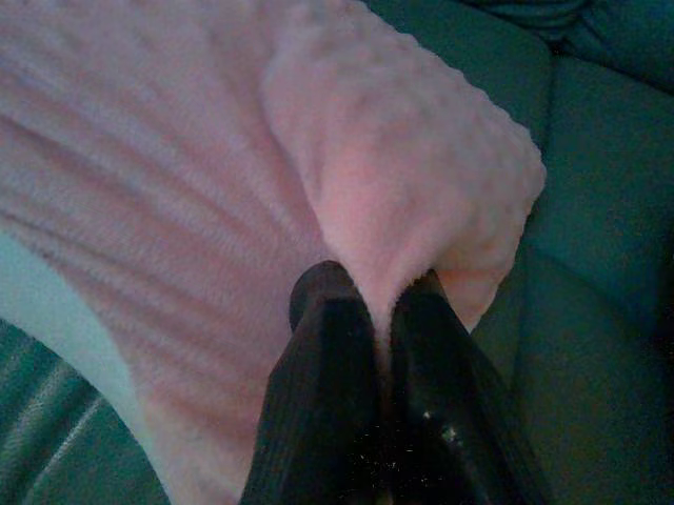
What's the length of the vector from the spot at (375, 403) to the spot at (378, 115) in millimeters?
73mm
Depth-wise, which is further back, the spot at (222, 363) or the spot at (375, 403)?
the spot at (222, 363)
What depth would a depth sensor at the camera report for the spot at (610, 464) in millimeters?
178mm
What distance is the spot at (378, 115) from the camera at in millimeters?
107mm
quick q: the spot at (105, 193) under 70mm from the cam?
no
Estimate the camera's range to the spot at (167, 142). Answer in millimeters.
107mm
